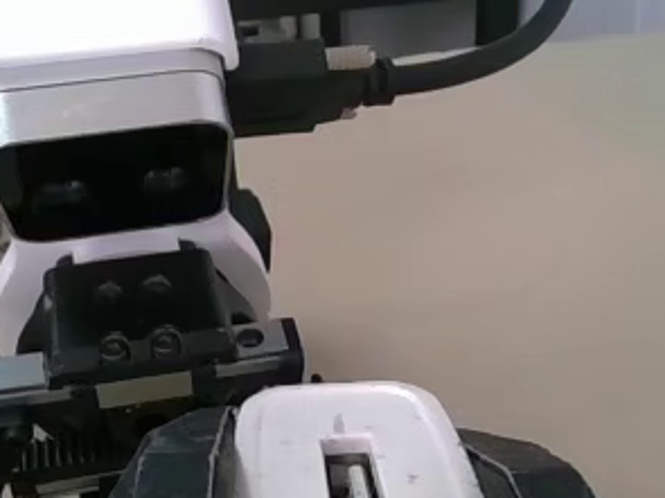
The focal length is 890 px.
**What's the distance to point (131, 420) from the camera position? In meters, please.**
0.177 m

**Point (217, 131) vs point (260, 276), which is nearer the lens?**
point (217, 131)

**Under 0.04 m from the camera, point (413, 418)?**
no

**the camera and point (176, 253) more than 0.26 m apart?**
no

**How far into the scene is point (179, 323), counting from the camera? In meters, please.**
0.173 m

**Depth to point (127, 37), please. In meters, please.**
0.144 m

